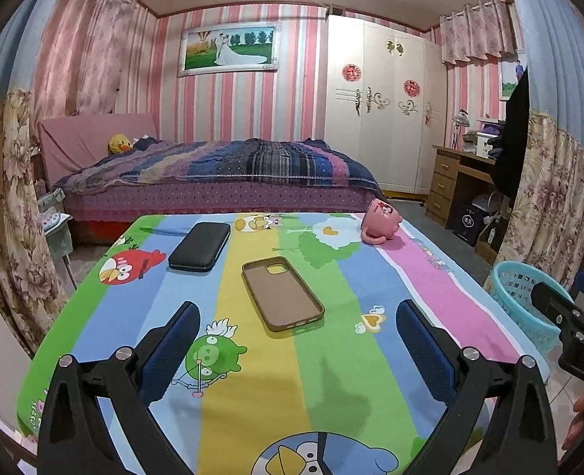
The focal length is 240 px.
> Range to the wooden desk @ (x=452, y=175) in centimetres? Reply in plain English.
177.3 cm.
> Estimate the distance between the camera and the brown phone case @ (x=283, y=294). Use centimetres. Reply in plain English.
The camera is 32.7 cm from the brown phone case @ (x=283, y=294).
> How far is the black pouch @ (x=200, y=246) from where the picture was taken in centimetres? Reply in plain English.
Depth: 40.9 cm.
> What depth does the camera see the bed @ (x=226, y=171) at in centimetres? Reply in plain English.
Approximately 117.5 cm.
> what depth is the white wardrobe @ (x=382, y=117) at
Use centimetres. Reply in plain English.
Looks like 231.2 cm.
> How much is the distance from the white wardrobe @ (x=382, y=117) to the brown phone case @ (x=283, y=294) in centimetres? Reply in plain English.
Best guess: 264.3 cm.
